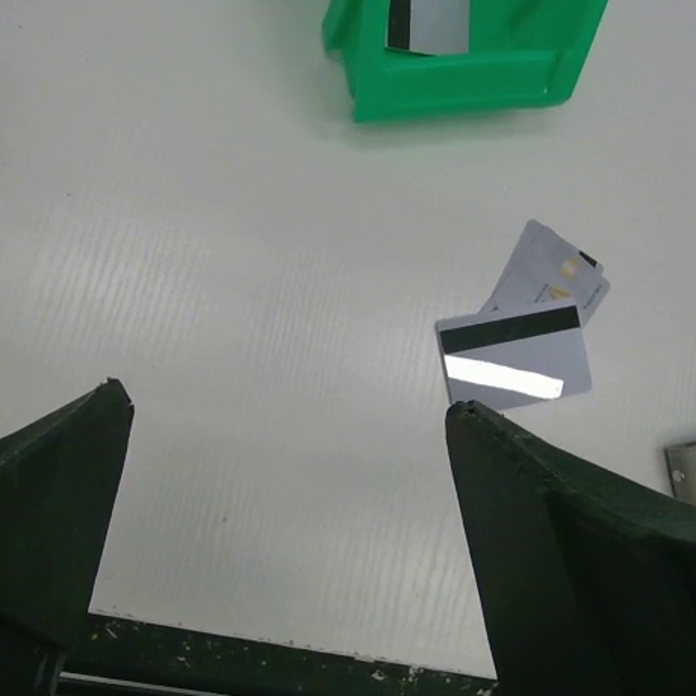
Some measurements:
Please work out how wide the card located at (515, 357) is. 52mm.
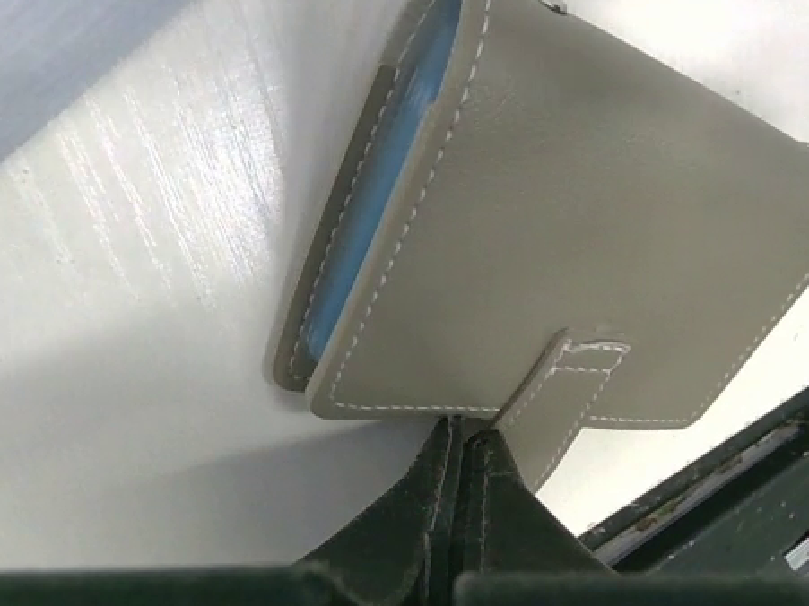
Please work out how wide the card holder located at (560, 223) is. 70mm.
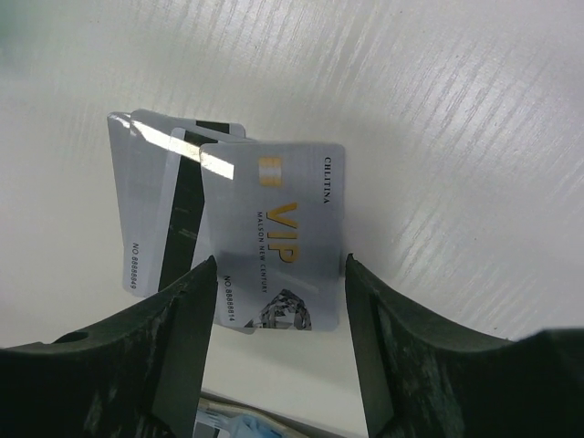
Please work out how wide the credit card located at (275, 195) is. 55mm.
